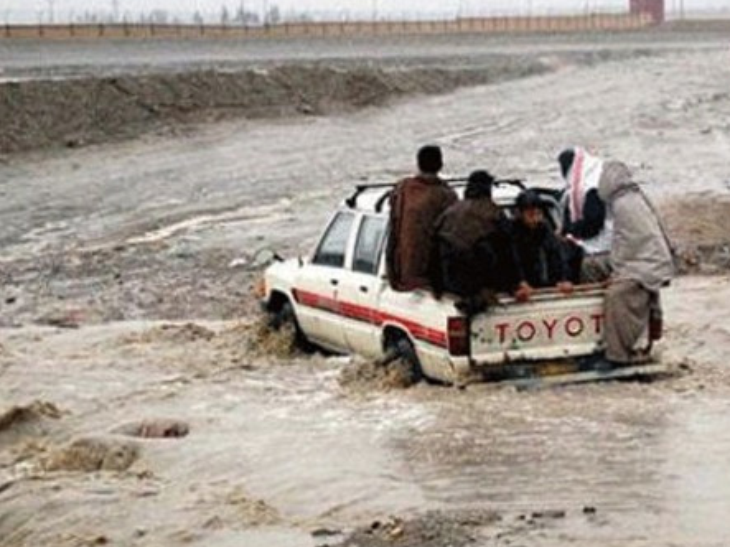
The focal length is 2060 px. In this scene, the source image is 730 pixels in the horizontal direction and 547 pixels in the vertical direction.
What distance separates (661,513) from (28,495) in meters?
3.88

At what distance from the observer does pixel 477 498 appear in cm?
1231

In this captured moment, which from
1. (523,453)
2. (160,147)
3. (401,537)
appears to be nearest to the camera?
(401,537)

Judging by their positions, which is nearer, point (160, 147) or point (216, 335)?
point (216, 335)

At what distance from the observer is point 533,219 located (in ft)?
51.1

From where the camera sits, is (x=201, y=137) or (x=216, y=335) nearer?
(x=216, y=335)

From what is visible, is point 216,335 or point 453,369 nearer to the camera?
point 453,369

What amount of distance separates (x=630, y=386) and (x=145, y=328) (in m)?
6.47

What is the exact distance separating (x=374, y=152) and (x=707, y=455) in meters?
27.7

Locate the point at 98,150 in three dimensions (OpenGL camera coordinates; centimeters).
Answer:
(-536, 247, -4126)

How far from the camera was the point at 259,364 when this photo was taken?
1806 centimetres

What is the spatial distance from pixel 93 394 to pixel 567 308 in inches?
163

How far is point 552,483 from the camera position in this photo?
12.7 meters

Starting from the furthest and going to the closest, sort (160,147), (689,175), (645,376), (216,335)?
(160,147)
(689,175)
(216,335)
(645,376)

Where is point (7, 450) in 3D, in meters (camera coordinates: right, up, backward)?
(-2.54, -1.26, -14.61)

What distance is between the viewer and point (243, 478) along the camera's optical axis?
1334cm

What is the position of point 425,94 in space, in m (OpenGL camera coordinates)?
(1.71, 5.01, -57.97)

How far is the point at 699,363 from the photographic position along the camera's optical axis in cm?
1755

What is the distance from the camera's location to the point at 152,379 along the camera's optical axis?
17761 mm

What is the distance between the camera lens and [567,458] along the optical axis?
13.4 meters

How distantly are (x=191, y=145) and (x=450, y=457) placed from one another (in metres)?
29.5

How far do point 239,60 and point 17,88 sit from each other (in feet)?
60.6

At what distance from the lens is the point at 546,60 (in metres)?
74.5
